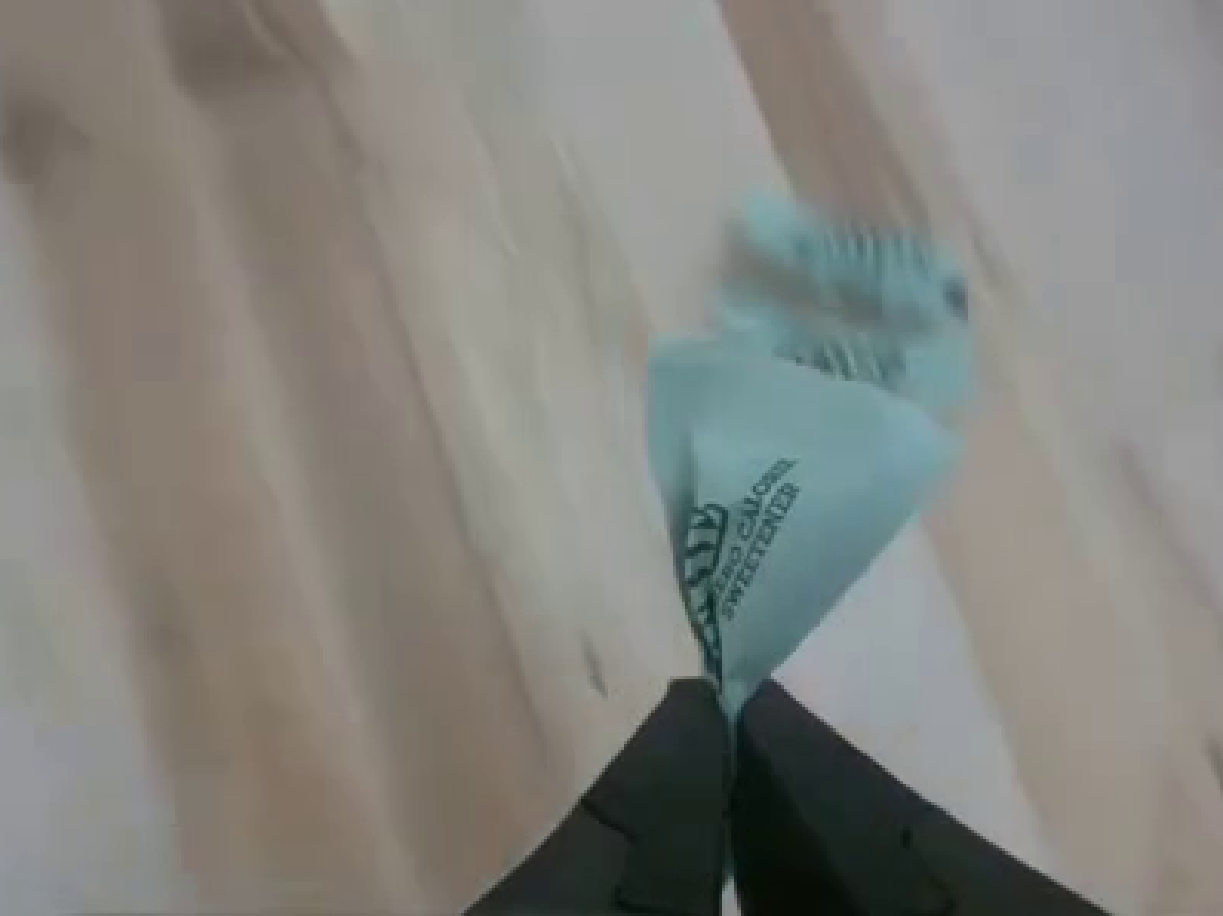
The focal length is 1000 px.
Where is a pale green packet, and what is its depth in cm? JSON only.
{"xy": [797, 459], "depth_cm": 10.7}
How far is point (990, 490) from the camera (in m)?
0.229
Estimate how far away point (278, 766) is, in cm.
20.9
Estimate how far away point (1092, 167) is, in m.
0.244
